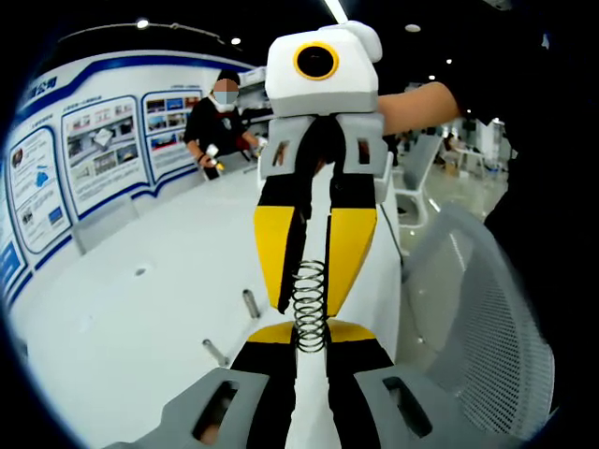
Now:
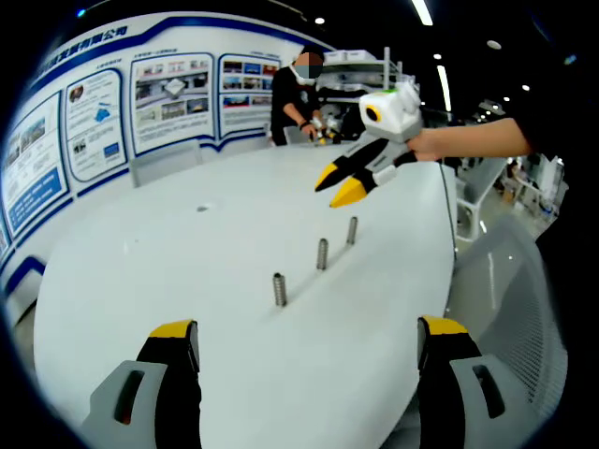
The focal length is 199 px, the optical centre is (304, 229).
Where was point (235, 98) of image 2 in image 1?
[162, 138]
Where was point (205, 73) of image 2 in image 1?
[130, 117]
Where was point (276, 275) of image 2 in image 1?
[206, 341]
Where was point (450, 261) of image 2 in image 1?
[397, 270]
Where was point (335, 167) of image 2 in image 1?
moved
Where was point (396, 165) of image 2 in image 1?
moved
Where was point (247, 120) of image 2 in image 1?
[177, 158]
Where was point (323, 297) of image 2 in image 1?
hidden
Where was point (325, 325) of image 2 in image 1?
hidden
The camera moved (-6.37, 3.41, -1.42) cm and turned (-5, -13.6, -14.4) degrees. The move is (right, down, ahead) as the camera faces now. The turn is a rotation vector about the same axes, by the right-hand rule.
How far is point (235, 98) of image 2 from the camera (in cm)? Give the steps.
In image 1: (162, 138)
Lens distortion: too large to triangulate
Depth ≈ 188.4 cm
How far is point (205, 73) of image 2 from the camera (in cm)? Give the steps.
In image 1: (130, 117)
Lens distortion: too large to triangulate
Depth ≈ 144.4 cm
